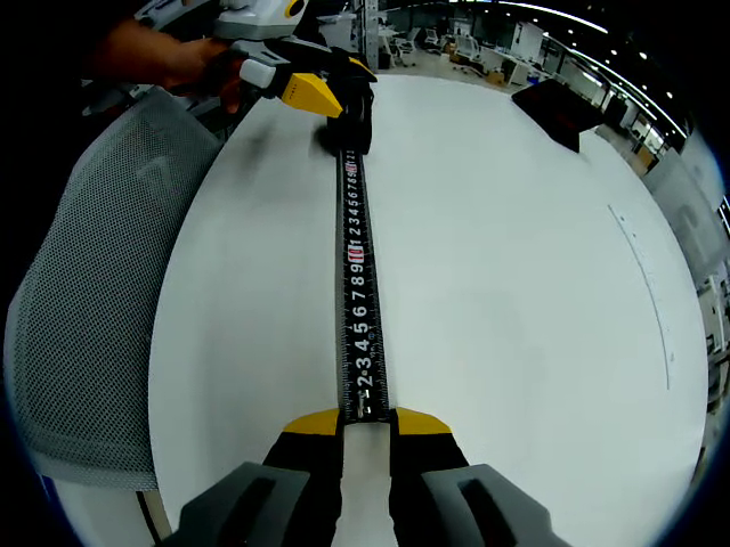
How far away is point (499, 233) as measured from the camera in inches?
6.92

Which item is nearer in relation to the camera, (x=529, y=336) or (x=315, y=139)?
(x=529, y=336)

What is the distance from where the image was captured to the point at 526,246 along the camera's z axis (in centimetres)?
16.9

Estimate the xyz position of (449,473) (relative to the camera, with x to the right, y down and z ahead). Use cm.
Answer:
(2.4, 5.5, 5.4)

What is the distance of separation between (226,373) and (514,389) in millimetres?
187

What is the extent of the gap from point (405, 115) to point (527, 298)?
0.934 ft

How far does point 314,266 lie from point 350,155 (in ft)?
0.40

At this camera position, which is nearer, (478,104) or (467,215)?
(467,215)

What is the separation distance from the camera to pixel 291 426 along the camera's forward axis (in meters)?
0.08

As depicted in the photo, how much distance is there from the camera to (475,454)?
0.356ft

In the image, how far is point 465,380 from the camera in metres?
0.13

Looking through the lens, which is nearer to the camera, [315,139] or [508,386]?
[508,386]

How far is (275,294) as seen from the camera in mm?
157

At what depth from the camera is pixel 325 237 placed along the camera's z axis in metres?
0.18

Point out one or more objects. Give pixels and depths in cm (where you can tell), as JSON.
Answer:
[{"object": "blade", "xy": [356, 275], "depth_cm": 14.3}, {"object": "grey mesh chair", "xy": [92, 320]}, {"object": "case", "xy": [343, 130], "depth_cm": 19.9}]

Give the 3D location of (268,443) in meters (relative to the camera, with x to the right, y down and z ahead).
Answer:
(-0.059, 0.092, 0.114)

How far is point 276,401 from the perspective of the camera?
0.411 feet

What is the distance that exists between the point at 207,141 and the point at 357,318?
357 millimetres
